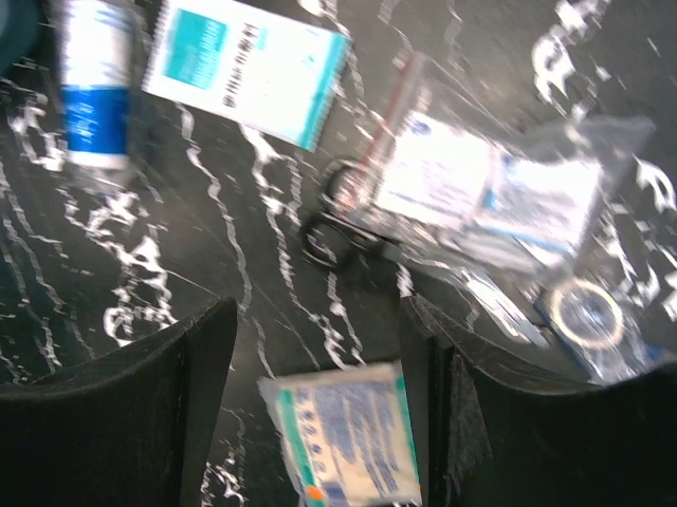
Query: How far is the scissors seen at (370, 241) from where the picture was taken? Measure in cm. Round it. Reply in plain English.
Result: 22 centimeters or so.
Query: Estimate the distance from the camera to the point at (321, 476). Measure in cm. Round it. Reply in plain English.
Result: It's roughly 24 centimeters from the lens.
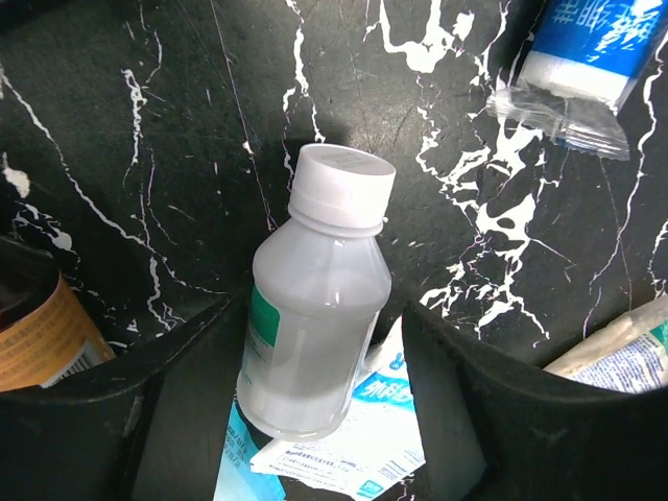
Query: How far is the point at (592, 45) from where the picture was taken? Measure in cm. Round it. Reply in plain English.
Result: 11 centimeters or so.
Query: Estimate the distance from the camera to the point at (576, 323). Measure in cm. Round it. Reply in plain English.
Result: It's roughly 22 centimeters from the lens.
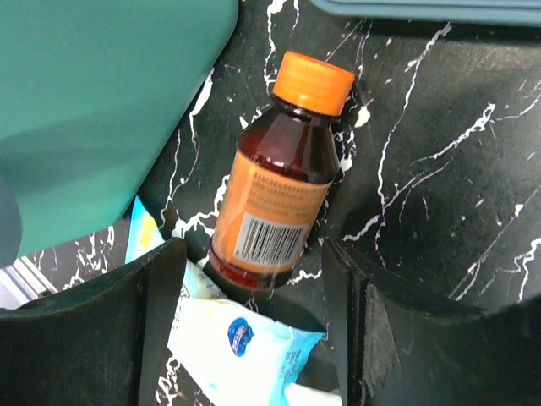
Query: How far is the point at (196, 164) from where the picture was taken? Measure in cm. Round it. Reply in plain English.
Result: 21 centimeters or so.
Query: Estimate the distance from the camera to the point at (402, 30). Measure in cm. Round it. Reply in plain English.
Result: It's roughly 13 centimeters from the lens.
